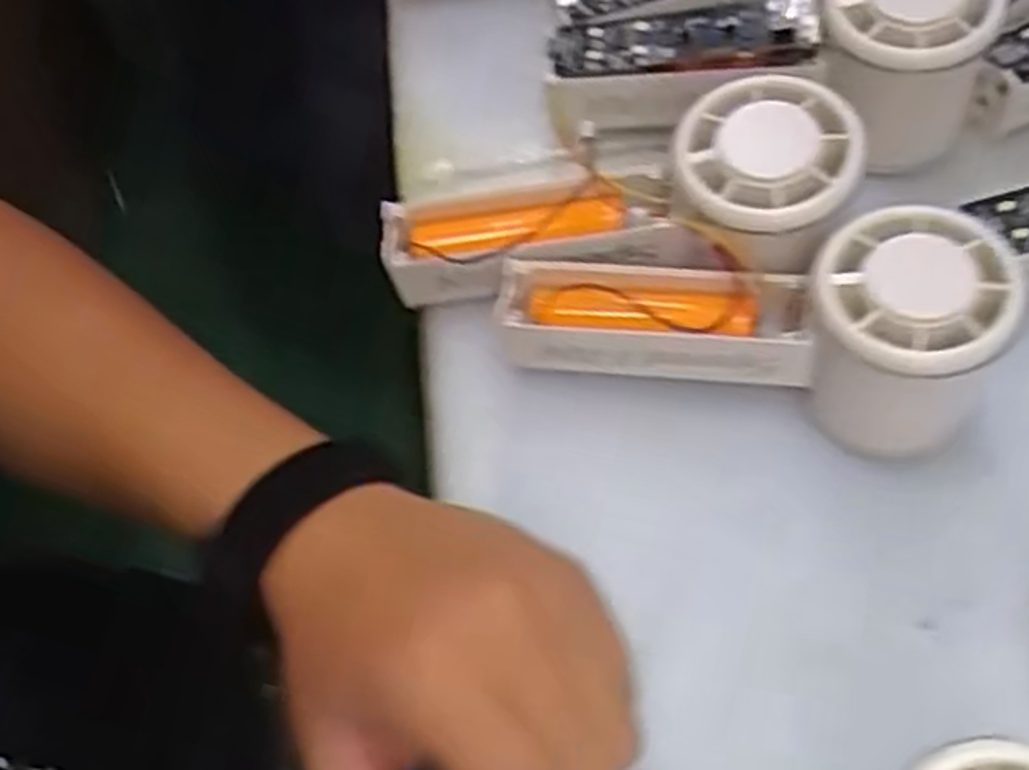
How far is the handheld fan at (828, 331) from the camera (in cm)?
32.4
